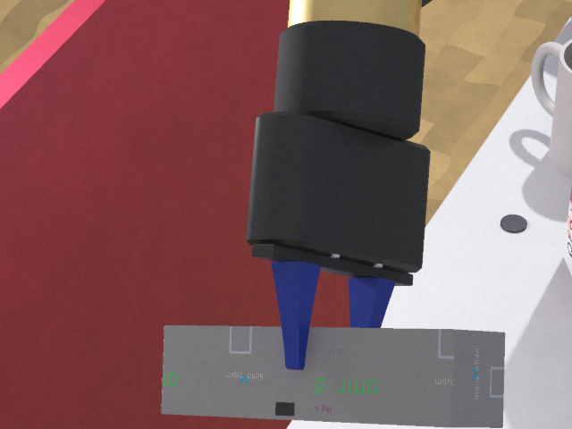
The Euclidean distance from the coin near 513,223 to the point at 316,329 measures two feet.
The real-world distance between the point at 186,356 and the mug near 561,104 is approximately two feet.
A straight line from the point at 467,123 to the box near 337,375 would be seven feet long.
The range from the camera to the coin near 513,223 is six feet.
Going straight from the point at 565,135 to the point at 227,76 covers one foot.
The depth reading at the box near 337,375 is three feet.
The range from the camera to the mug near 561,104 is six feet.
